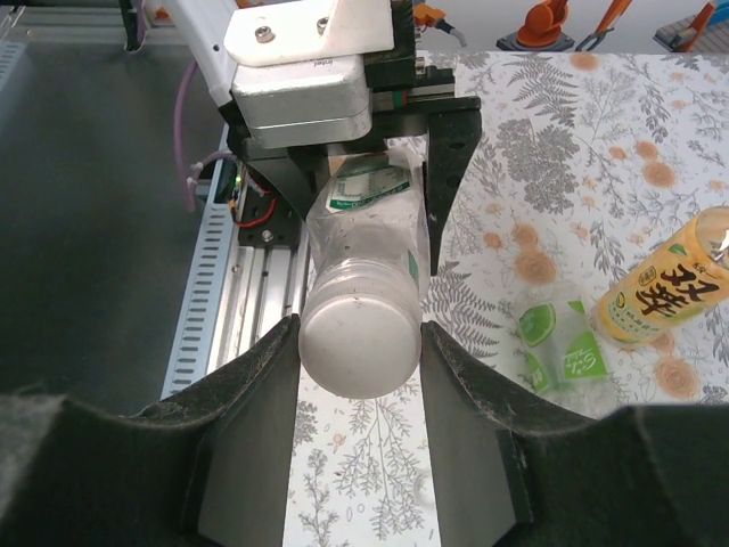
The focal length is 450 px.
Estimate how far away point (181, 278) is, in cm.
50.1
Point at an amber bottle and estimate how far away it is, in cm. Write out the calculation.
Pixel: (672, 291)
Edge pixels: (652, 253), (701, 312)
Apparent span = √((701 − 652)² + (312 − 253)²) = 77 px
Physical span ≈ 5.9 cm
Depth = focal length × physical span / apparent span = 450 × 5.9 / 77 = 34.5 cm
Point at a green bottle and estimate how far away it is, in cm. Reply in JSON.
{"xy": [558, 342], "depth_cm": 40.4}
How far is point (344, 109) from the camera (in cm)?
18.1
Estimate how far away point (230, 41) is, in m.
0.180
